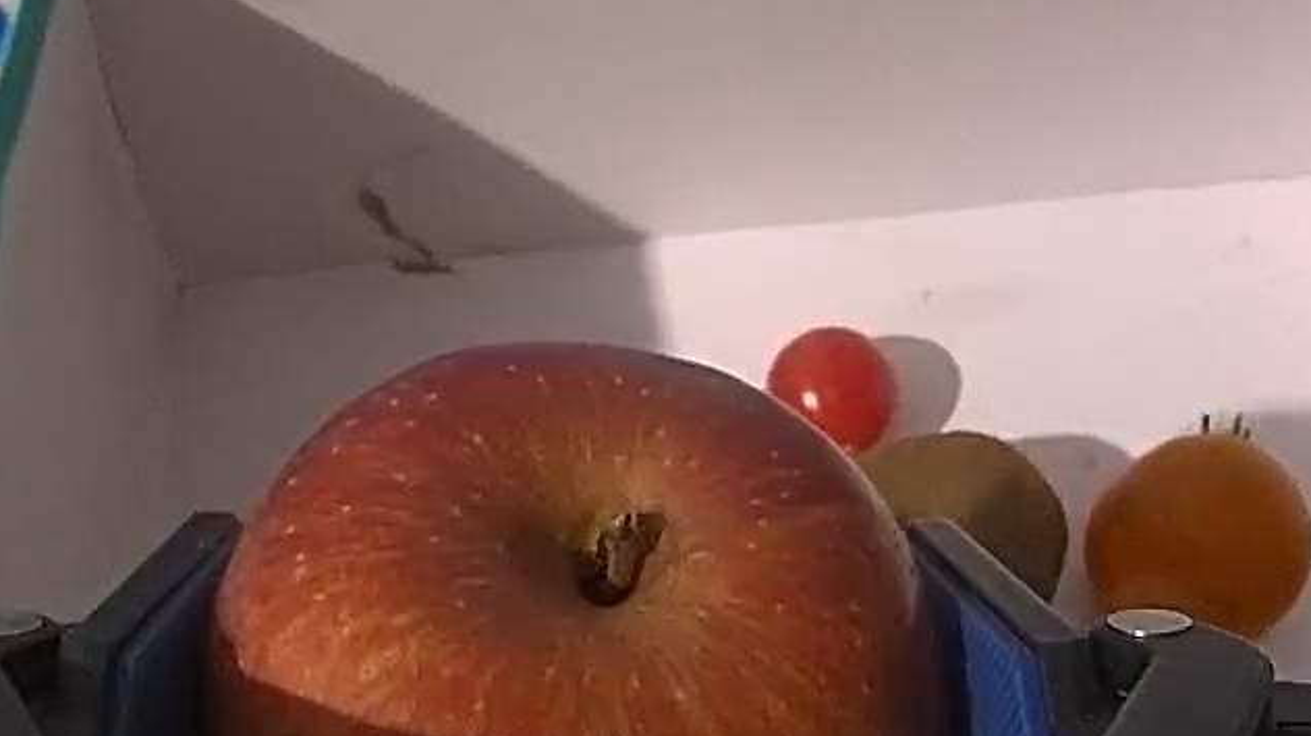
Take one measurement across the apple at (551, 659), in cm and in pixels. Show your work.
Real size ≈ 5.3 cm
Opposite edges: (210, 659), (936, 659)
Size in pixels = 936 − 210 = 726 px
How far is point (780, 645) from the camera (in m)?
0.10
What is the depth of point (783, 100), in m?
0.32
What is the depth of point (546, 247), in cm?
34.0
